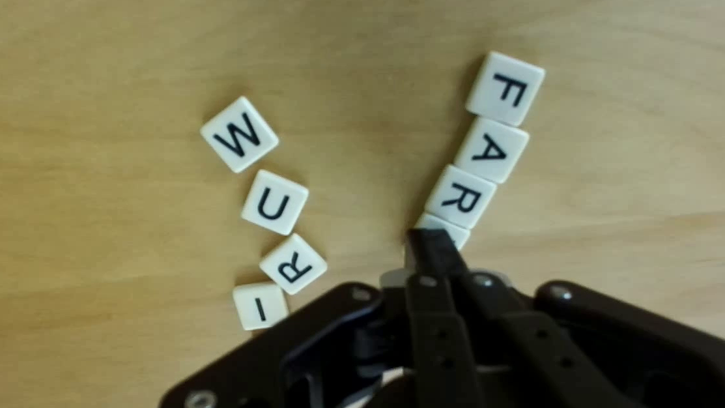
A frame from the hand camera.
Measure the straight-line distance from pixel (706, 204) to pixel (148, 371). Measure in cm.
22.3 centimetres
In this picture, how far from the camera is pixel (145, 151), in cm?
15.7 centimetres
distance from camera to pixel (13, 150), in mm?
155 millimetres
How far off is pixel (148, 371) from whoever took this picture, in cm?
19.7 centimetres
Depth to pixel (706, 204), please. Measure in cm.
17.5 centimetres
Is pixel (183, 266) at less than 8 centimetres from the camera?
No
